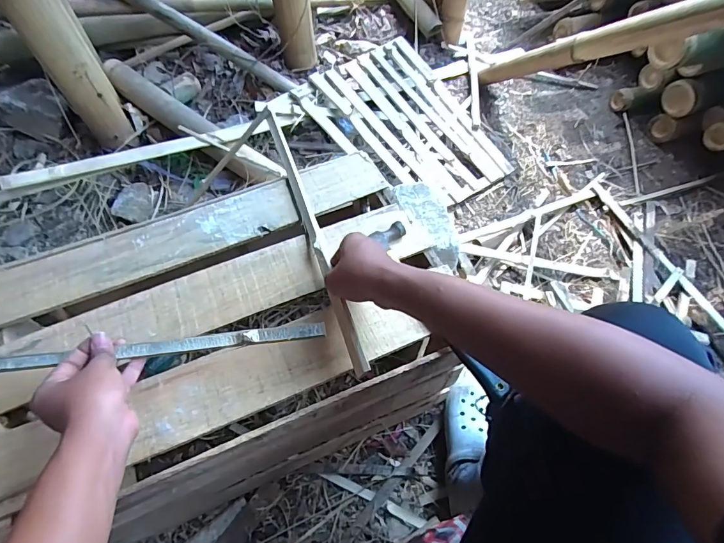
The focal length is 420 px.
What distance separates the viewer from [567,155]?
3.825 ft

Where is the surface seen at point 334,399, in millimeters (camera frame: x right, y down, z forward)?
(-33, 153, 500)

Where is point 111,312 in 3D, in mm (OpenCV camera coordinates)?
(-328, 54, 542)

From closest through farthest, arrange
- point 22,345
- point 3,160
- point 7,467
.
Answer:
point 7,467, point 22,345, point 3,160

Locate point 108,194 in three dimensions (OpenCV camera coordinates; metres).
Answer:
(-0.613, -0.186, 0.999)

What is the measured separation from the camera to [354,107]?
1.09m

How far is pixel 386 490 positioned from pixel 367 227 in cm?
48.5

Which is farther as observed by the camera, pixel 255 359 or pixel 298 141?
pixel 298 141

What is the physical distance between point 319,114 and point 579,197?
27.55 inches

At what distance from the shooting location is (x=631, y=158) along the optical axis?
1.18m

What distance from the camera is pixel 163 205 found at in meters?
1.00

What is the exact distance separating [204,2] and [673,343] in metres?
1.30

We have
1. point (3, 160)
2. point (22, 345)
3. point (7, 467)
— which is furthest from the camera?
point (3, 160)

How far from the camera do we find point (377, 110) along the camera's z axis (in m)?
1.11

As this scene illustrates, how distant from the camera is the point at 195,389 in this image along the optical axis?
0.50m

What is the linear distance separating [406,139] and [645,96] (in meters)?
0.69

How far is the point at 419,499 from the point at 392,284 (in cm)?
53.5

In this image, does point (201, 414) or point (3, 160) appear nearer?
point (201, 414)

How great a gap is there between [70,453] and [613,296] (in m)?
1.00

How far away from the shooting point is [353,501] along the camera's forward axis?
755 millimetres

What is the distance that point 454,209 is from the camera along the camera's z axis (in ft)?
3.46

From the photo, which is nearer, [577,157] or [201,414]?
[201,414]

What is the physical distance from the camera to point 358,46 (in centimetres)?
125.9
